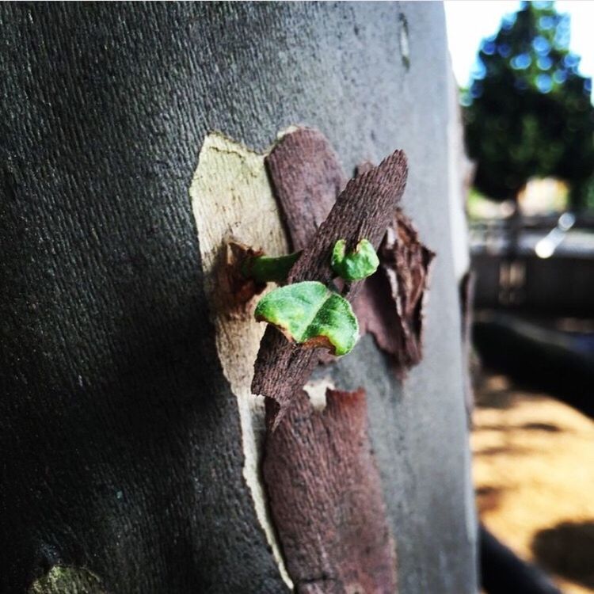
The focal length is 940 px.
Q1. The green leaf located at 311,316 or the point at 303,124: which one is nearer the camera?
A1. The green leaf located at 311,316 is nearer.

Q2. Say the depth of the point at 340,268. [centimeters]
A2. Depth: 19.4 cm.

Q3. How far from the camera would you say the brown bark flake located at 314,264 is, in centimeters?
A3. Looks like 19.5 cm.

